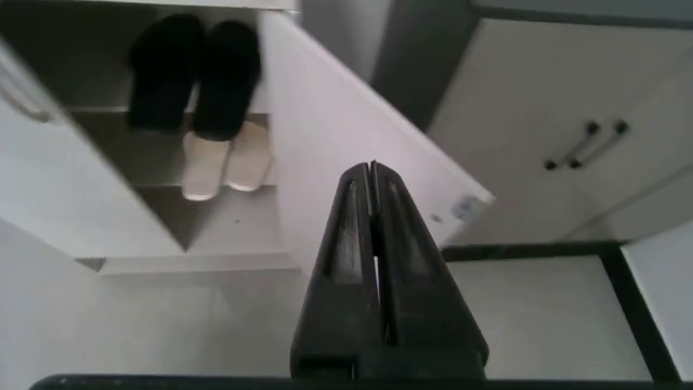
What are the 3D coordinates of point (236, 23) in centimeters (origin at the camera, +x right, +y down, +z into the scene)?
(-16.3, -26.1, 54.6)

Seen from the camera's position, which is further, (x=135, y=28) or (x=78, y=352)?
(x=78, y=352)

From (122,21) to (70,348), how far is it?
2.474 feet

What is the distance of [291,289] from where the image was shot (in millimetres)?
942

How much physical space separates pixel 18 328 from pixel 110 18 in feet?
2.564

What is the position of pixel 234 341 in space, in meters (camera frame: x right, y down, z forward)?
(-0.266, 0.366, 0.871)

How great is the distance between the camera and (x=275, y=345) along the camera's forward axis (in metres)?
0.877

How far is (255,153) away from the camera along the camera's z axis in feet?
2.311

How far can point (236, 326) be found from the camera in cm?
88.9

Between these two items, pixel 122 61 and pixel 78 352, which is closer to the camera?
pixel 122 61

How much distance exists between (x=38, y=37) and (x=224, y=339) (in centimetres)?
70.3

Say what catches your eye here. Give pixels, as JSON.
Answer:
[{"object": "open door", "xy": [347, 141]}]

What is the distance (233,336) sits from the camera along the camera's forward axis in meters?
0.877

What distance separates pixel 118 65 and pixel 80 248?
485 millimetres

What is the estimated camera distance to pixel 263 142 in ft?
2.317

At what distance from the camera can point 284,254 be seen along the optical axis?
0.958m

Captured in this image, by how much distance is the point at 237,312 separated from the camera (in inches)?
35.56
